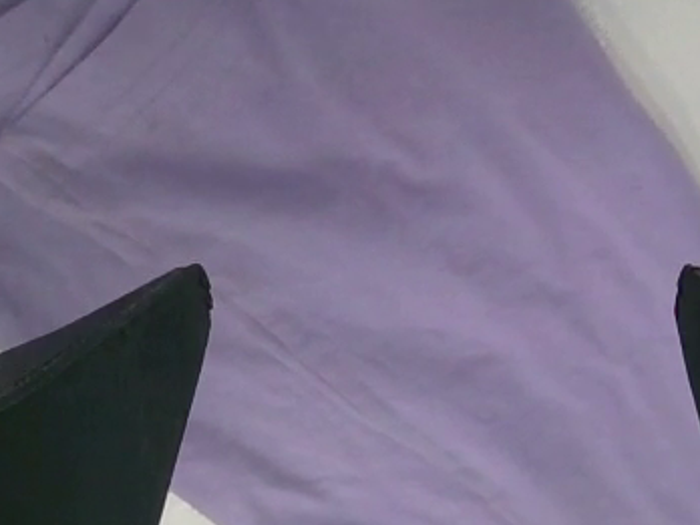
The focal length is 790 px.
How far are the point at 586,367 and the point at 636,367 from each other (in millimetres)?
18

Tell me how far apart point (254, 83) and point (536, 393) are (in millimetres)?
144

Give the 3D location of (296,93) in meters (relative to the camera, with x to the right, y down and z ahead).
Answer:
(-0.015, -0.045, 0.212)

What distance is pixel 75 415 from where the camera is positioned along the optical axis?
0.340 ft

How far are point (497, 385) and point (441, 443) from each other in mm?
32

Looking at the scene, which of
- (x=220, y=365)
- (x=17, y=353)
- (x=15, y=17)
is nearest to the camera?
(x=17, y=353)

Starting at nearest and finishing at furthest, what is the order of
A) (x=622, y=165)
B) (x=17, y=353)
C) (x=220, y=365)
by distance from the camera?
(x=17, y=353) → (x=622, y=165) → (x=220, y=365)

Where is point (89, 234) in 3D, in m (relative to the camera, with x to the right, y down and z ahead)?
(-0.073, -0.008, 0.233)

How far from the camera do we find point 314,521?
306mm

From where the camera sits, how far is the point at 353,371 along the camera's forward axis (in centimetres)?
26.6

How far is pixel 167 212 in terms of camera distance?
0.754 feet

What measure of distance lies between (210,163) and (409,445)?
12.6 centimetres

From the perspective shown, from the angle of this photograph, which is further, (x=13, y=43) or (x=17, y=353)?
(x=13, y=43)

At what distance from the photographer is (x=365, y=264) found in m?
0.243

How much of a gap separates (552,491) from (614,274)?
0.326ft

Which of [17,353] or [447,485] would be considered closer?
[17,353]

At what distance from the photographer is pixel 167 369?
0.440 feet

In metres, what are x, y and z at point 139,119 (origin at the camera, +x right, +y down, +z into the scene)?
(-0.055, -0.038, 0.213)

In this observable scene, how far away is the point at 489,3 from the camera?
0.649 ft

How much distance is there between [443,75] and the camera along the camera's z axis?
0.209 meters

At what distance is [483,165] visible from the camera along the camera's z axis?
0.225m

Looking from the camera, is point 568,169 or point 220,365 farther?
point 220,365

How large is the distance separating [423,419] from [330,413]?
32mm
